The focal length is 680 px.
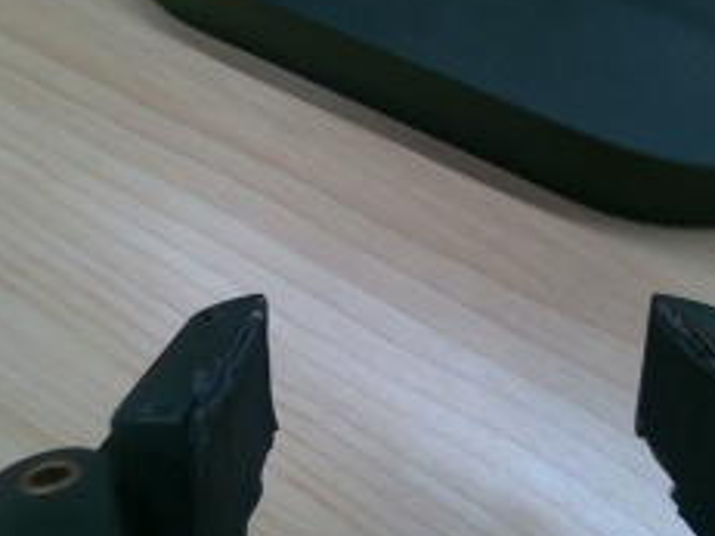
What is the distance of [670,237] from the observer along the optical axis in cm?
18.9

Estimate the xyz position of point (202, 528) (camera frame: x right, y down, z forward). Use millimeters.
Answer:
(-15, 26, 66)

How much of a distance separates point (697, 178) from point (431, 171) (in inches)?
3.00

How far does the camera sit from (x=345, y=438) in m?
0.17

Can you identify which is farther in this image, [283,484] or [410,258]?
[410,258]

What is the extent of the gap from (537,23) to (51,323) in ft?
0.60

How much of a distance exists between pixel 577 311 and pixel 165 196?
129 mm

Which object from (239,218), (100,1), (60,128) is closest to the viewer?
(239,218)

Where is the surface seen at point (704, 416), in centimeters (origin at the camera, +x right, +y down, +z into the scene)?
(4.3, 1.8, 7.9)

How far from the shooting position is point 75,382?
0.19 m

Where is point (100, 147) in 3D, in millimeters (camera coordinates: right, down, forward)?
(-84, -39, 227)

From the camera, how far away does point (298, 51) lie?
0.22 metres

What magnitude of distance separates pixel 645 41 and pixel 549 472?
0.15 m

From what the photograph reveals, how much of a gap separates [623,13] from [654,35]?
14mm

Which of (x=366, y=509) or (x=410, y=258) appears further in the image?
(x=410, y=258)

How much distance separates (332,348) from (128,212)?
8.0 cm

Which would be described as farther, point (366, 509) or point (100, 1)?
point (100, 1)

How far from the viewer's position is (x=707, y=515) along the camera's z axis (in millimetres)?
78

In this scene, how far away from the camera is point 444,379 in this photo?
177mm

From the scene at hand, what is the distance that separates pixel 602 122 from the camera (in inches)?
8.27

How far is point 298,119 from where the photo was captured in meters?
0.22

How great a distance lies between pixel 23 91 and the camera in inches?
9.57

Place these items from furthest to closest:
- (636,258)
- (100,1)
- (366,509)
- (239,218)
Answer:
(100,1) → (239,218) → (636,258) → (366,509)
